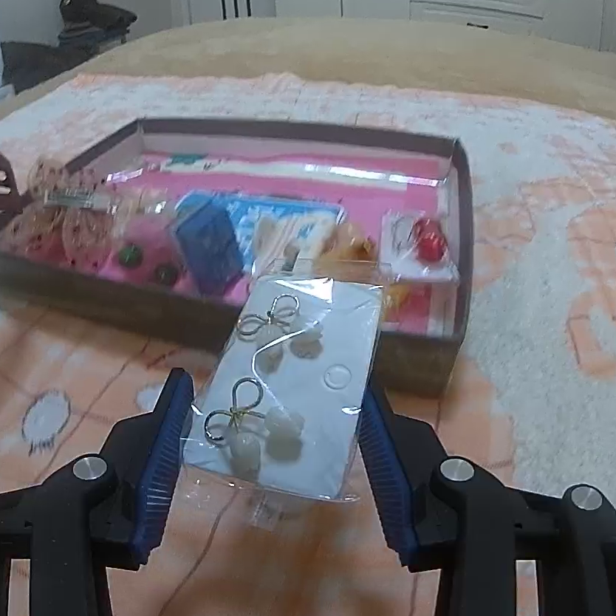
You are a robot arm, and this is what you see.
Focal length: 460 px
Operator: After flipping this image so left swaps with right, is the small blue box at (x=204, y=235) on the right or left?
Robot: Right.
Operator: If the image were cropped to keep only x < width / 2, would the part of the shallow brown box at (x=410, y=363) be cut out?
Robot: Yes.
